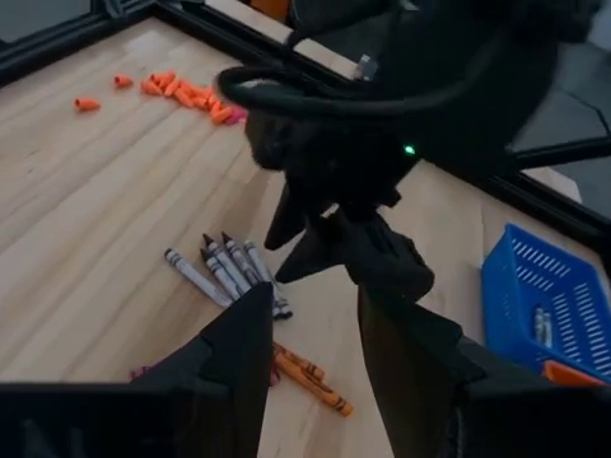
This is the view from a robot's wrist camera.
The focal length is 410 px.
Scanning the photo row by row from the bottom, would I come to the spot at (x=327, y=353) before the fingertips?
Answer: Yes.
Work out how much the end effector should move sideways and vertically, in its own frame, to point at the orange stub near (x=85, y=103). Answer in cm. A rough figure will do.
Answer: Left 21 cm and up 4 cm.
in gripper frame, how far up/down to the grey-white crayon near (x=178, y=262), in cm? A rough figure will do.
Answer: Down 8 cm.
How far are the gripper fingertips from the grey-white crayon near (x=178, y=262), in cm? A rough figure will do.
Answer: 24 cm.
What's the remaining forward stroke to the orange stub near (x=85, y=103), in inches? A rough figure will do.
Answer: 13 in.
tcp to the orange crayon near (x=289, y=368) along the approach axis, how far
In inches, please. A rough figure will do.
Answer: 6 in.
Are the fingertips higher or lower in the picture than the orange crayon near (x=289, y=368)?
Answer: Higher.
